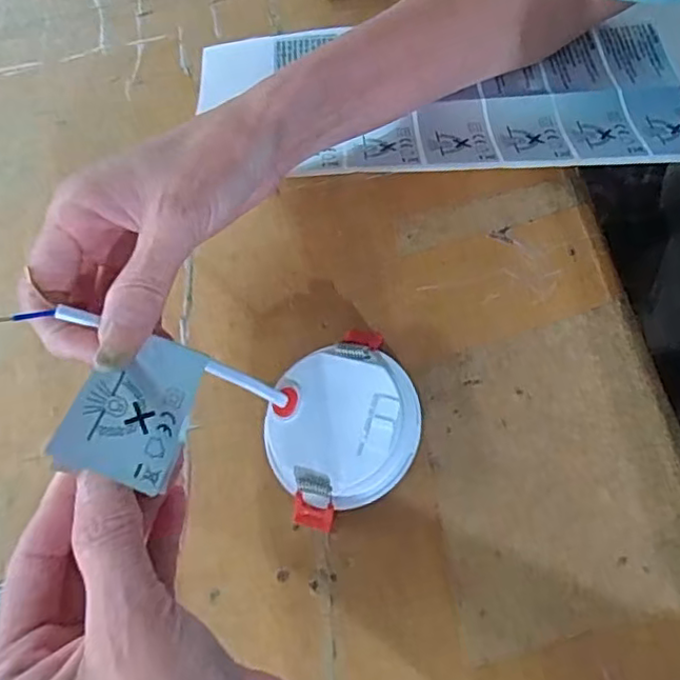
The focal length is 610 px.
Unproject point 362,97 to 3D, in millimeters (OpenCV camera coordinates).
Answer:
(12, -123, 290)

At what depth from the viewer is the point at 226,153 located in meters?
0.25

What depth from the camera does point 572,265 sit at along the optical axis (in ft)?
1.02

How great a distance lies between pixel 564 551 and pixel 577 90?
0.25 metres

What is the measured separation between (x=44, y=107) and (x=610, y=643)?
42.3 centimetres

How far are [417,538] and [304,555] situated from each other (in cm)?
5.1

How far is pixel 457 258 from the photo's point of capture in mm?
323

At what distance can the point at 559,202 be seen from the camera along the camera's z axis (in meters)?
0.32

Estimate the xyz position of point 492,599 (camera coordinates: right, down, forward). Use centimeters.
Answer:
(6.8, 10.7, 28.3)

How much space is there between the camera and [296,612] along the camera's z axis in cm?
29.7

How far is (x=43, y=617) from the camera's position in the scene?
224mm

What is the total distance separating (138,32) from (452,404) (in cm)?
32.0

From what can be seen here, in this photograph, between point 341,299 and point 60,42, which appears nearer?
point 341,299

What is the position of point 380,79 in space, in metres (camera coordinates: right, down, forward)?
(0.021, -0.131, 0.287)

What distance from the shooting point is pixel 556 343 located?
302 millimetres

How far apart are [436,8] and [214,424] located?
238 millimetres

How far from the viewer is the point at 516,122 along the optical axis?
13.05 inches

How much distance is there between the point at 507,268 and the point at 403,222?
0.207ft

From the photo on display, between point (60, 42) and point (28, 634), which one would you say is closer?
point (28, 634)

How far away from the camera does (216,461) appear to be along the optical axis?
0.32 meters

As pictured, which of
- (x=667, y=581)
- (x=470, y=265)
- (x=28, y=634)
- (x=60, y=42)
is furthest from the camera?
(x=60, y=42)

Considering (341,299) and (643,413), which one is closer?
(643,413)

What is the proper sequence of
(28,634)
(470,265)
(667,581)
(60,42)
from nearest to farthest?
(28,634)
(667,581)
(470,265)
(60,42)
